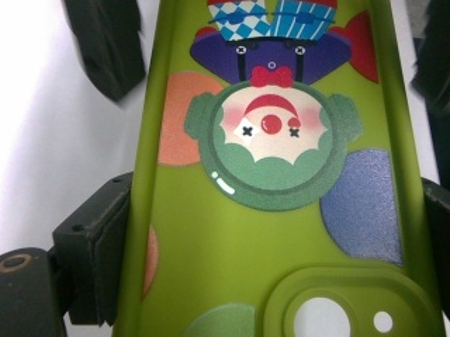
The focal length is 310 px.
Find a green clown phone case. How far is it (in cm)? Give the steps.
Location: (251, 232)
Edges: (134, 168), (418, 168)
Size in the image = 418 − 134 = 284 px
True size ≈ 7.0 cm
Distance from the camera = focal length × true size ÷ size in the image = 310 × 7.0 ÷ 284 = 7.6 cm
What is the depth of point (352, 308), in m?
0.066
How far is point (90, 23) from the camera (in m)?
0.082
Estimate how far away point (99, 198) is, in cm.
7.2
